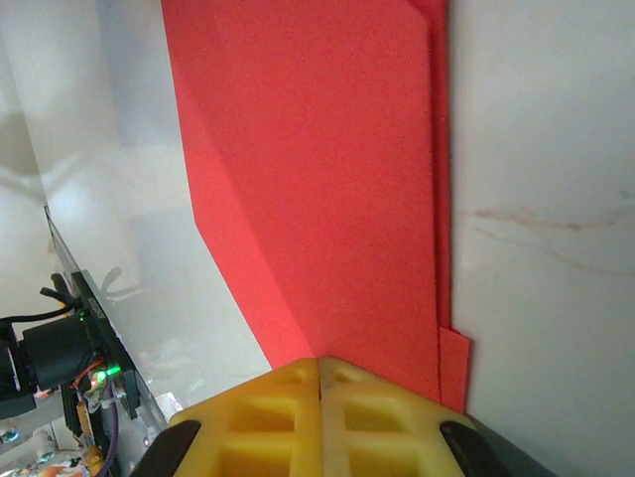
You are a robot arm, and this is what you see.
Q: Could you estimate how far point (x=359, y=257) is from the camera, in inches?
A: That's 3.0 in.
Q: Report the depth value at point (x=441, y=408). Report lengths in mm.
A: 67 mm from the camera.
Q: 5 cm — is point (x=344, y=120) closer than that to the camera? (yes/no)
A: No.
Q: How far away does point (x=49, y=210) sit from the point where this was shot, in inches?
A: That's 23.4 in.
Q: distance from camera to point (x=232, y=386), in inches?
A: About 6.0 in from the camera.
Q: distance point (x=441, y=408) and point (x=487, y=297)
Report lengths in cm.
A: Close to 2.3 cm.
